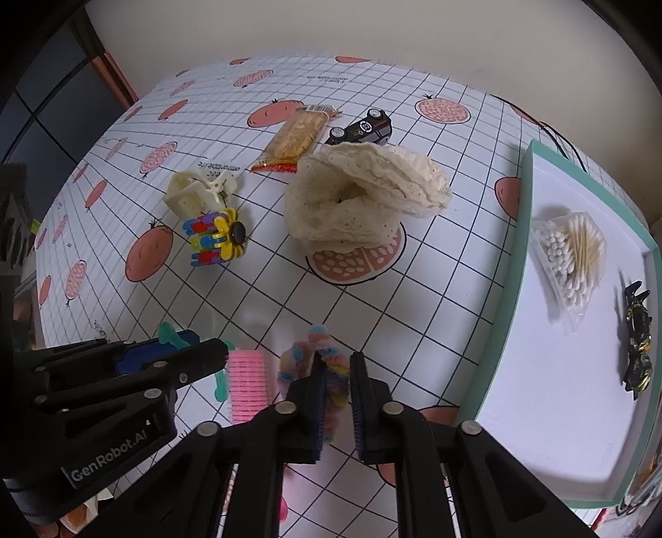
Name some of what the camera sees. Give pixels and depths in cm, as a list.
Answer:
- biscuit packet [296,136]: 18.9 cm
- black toy car [364,126]: 17.7 cm
- pastel twisted scrunchie [308,360]: 11.6 cm
- pink hair roller [248,385]: 13.3 cm
- teal-rimmed tray [496,343]: 12.3 cm
- multicoloured link toy [217,240]: 15.0 cm

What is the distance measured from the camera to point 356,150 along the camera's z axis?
0.146 m

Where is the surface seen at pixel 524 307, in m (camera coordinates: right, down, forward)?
(0.132, 0.011, 0.143)

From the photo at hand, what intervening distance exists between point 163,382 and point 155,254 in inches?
6.75

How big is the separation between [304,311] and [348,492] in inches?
4.85

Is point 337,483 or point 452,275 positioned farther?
point 452,275

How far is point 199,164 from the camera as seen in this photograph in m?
0.231

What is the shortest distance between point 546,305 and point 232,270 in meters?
0.237

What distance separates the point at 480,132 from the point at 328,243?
0.224m

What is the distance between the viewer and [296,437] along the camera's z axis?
0.070 m

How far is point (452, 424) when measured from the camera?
0.127 metres

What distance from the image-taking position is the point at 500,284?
0.502 feet

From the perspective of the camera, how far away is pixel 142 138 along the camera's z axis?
0.304m

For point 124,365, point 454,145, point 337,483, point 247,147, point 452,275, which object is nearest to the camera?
point 124,365

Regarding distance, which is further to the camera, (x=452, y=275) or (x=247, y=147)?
(x=247, y=147)

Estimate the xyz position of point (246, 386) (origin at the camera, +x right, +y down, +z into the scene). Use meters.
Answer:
(-0.051, 0.054, 0.132)

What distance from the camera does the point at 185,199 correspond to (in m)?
0.156

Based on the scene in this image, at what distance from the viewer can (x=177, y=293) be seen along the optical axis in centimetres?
18.0
